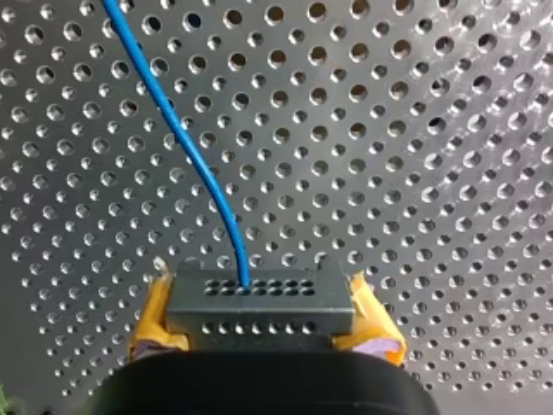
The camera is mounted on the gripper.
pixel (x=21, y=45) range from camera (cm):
26
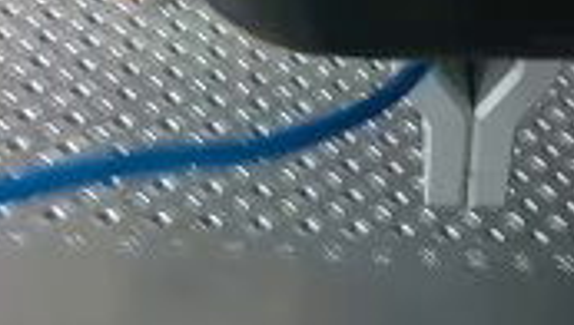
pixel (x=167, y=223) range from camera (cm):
41
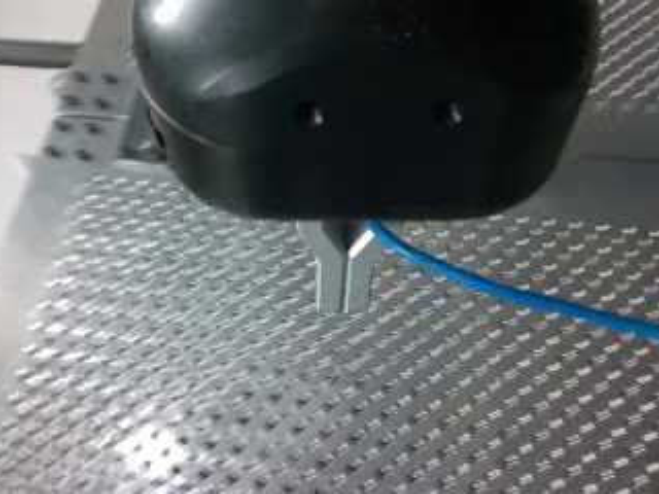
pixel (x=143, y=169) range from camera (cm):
55
